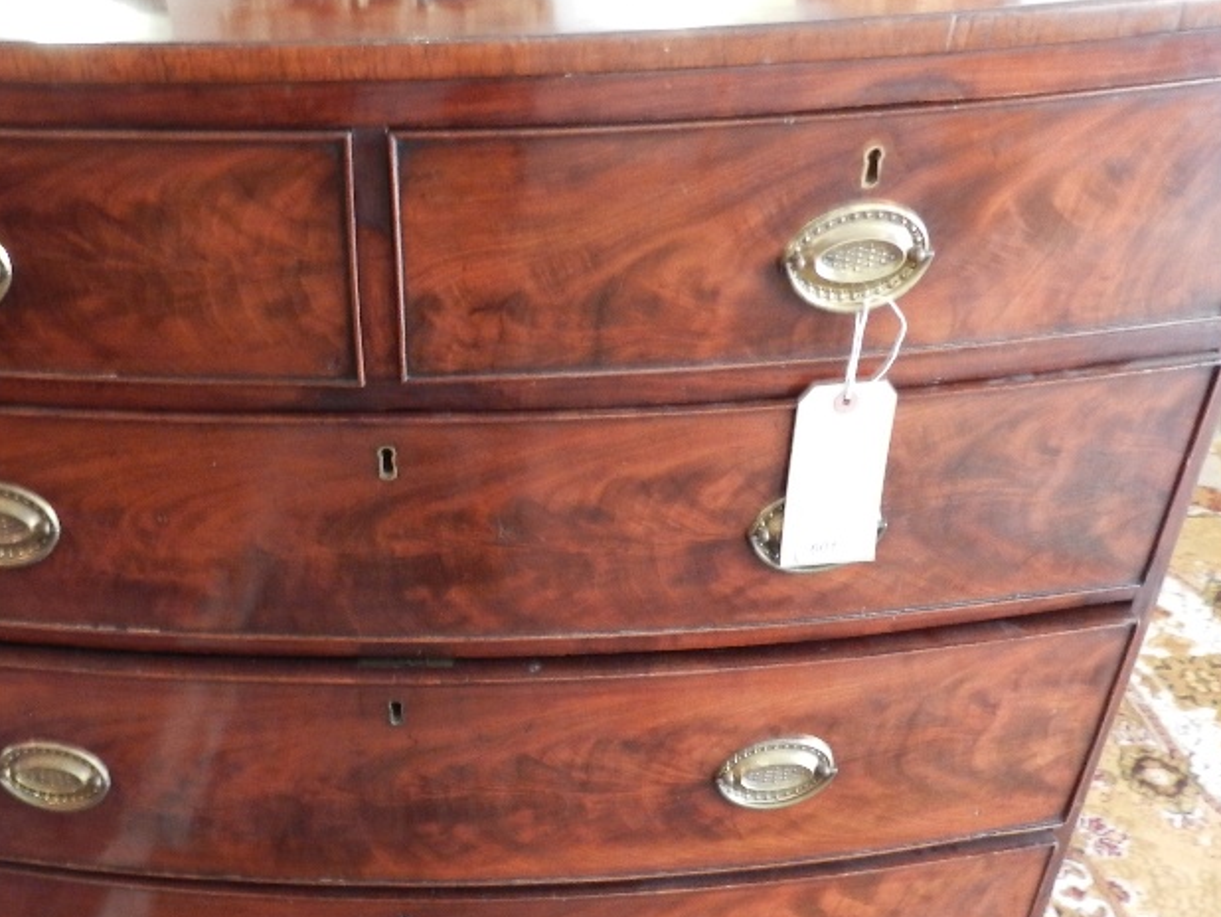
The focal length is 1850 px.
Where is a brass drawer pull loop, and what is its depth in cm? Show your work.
Pixel: (858, 257)
Opposite edges: (789, 275), (929, 238)
Apparent span = √((929 − 789)² + (275 − 238)²) = 145 px
Actual span ≈ 8.9 cm
Distance = focal length × actual span ÷ apparent span = 1850 × 8.9 ÷ 145 = 113.6 cm
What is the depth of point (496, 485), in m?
1.208
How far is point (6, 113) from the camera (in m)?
1.096
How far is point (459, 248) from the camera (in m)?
1.119
